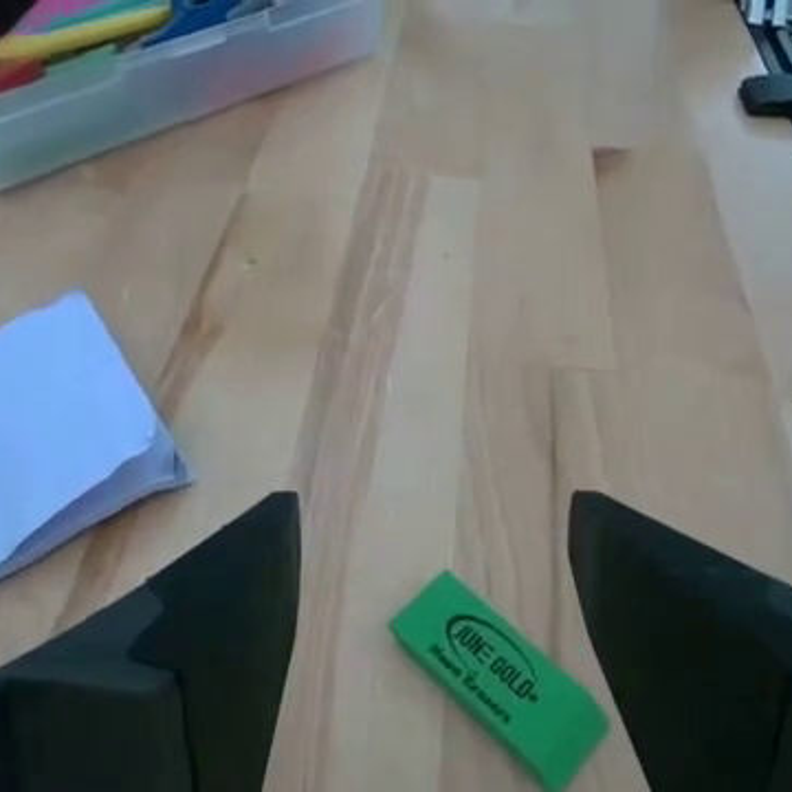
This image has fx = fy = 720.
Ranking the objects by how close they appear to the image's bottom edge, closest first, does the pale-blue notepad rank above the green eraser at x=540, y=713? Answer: no
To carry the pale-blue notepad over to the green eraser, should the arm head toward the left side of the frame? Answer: no
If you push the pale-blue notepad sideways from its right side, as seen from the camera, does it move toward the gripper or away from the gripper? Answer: away from the gripper
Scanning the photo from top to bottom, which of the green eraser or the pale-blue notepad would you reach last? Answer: the green eraser
